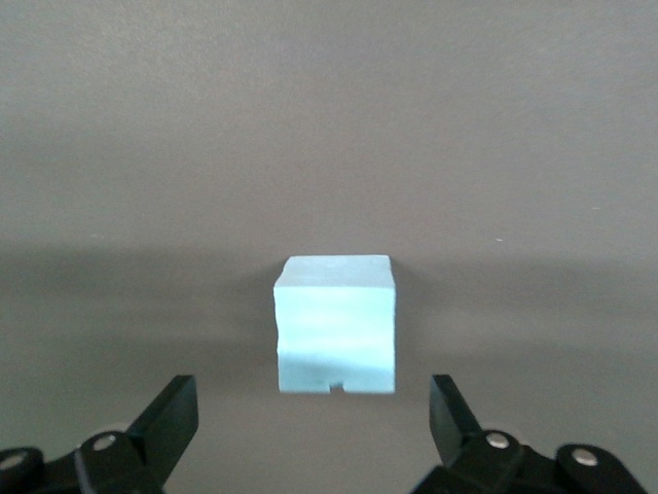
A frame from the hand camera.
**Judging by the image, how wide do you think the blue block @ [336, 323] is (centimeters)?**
6cm, roughly.

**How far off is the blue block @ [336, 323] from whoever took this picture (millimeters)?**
Depth: 200mm.

